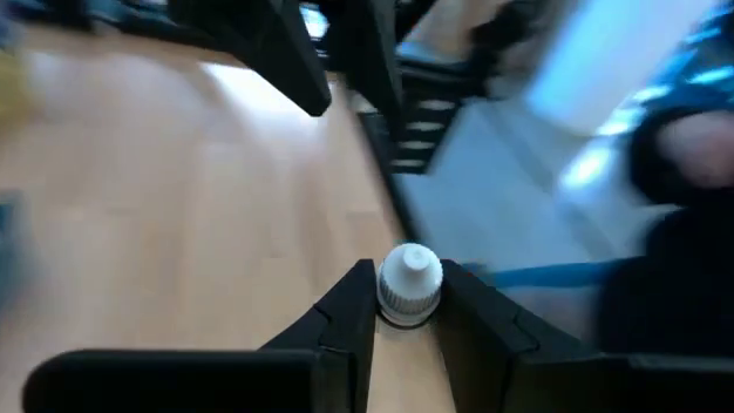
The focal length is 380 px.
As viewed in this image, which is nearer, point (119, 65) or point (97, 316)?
point (97, 316)

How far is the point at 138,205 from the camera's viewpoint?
0.31 meters

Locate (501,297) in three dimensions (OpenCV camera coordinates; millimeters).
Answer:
(29, 19, 80)

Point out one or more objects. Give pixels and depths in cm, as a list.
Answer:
- white cap (408,281): 8.6 cm

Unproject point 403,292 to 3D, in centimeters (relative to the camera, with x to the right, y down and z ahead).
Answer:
(0.8, 2.0, 8.6)

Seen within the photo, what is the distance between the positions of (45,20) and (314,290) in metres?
0.47

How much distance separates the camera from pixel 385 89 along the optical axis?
0.17 meters

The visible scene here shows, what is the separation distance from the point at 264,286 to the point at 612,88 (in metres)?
3.22

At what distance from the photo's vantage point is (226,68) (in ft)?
1.69

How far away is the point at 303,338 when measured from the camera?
62 millimetres

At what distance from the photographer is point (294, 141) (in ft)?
1.45

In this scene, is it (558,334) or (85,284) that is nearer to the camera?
(558,334)

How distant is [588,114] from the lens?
2.92 meters

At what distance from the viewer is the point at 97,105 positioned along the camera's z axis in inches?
15.20

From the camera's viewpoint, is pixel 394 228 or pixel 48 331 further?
pixel 394 228

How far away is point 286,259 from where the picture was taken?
1.046 ft

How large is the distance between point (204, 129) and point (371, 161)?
0.623ft

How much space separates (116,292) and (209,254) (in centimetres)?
6.7
